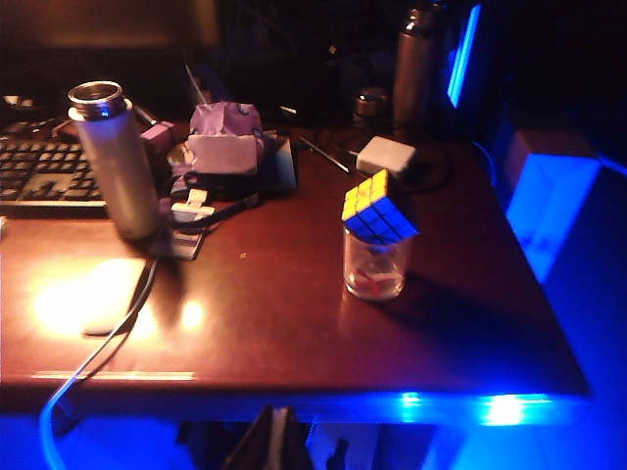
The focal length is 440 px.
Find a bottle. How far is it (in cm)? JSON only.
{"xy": [101, 113], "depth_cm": 49.6}
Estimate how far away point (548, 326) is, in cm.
50.7
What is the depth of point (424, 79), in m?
0.763
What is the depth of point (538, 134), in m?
0.785
